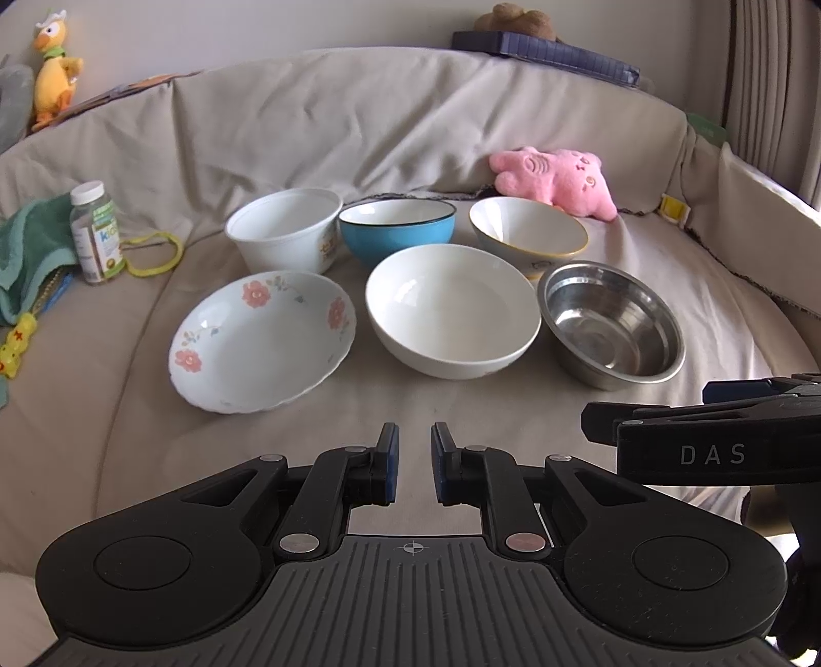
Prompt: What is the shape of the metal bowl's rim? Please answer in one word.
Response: Round

Prompt: What's the wide white bowl at (x=454, y=308)'s width, in mm? Tell me briefly.
Response: 159 millimeters wide.

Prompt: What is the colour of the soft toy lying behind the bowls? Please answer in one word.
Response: Pink

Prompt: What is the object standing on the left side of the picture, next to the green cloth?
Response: It is a small bottle with a white lid and a label.

